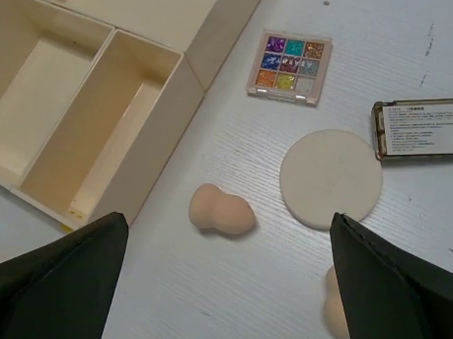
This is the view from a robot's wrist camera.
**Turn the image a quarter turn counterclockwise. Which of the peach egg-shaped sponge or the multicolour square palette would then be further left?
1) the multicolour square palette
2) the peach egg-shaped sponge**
1

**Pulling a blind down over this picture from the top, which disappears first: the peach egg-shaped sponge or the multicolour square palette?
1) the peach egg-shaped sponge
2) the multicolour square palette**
2

